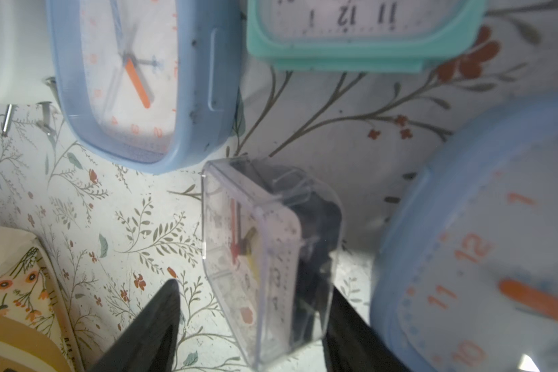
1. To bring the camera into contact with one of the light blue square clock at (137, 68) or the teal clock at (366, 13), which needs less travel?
the teal clock
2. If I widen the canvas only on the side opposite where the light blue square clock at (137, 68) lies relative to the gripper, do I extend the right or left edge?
right
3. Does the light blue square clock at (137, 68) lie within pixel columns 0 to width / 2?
yes
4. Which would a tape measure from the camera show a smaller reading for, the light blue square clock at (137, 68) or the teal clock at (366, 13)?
the teal clock
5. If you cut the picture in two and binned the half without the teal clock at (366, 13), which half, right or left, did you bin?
left
